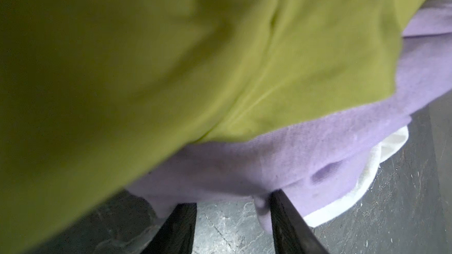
To tow the cloth @ (309, 158) closer to the centre of the photo, which side of it should the rope be tied to, left or right?
=> Left
If this photo were rotated 180 degrees, would the cloth @ (309, 158) end up right of centre?
=> No
